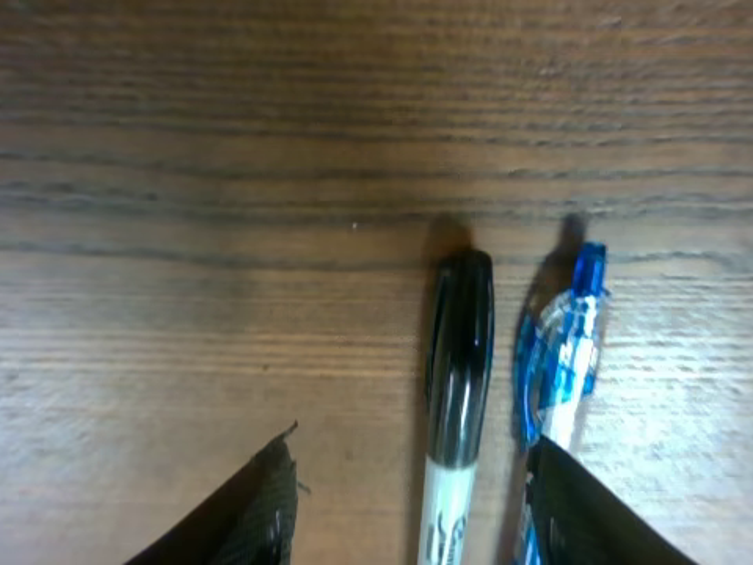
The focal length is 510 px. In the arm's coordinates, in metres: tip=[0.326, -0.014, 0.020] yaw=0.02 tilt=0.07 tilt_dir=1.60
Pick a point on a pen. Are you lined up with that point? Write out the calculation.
Pen: pixel (460, 353)
Going straight down, the gripper lands at: (416, 379)
Error right in the image ≈ 0.009 m
Error up in the image ≈ 0.013 m
Image right, in the arm's axes = (cos(yaw), sin(yaw)) = (cos(0.02), sin(0.02)) = (1.000, 0.020)
Image up, in the arm's axes = (-sin(yaw), cos(yaw)) = (-0.020, 1.000)
Move = error right × image right + error up × image up = 0.009 × (1.000, 0.020) + 0.013 × (-0.020, 1.000) = (0.009, 0.013) m
Target = tip + move = (0.326, -0.014) + (0.009, 0.013) = (0.335, -0.001) m
Length of the move = √(0.009² + 0.013²) = 0.016 m
Lined up (within 0.02 m)? 0.016 < 0.02, so yes
